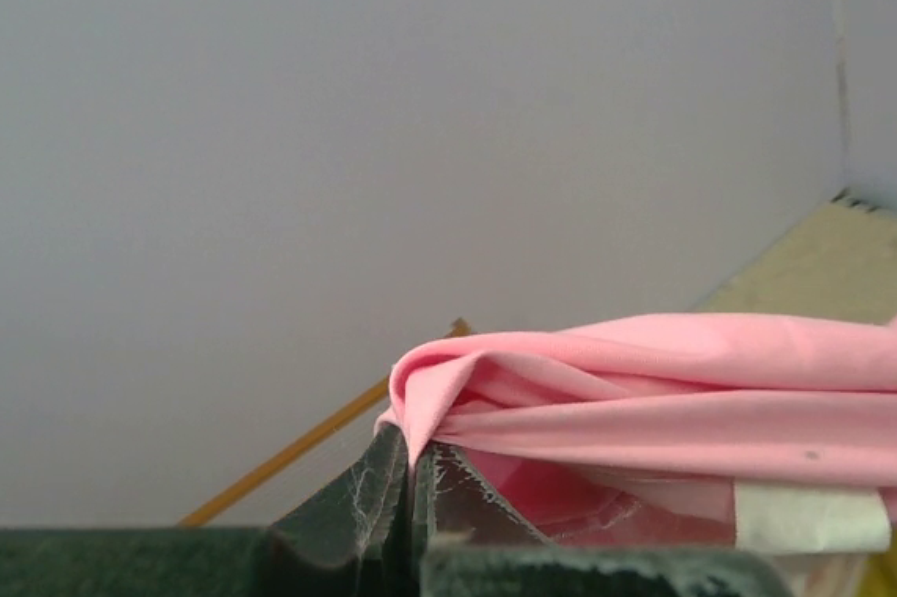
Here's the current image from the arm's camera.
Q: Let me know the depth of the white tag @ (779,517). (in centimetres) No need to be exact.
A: 15
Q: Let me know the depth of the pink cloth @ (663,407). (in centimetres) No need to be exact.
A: 14
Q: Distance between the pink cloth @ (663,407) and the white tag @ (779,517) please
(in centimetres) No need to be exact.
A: 5
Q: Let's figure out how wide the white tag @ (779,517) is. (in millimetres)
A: 16
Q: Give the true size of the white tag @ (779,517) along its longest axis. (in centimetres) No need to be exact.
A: 4
